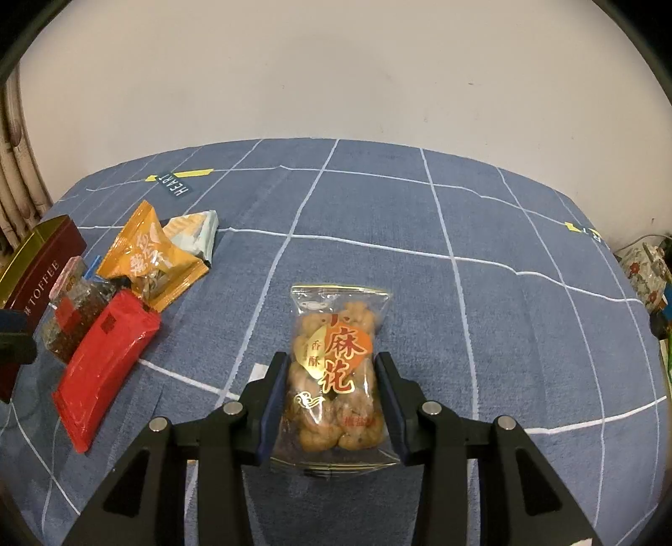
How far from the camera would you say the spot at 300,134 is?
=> 0.354 metres
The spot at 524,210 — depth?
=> 0.238 metres
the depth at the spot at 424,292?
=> 0.158 metres
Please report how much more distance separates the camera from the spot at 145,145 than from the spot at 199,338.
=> 0.248 metres
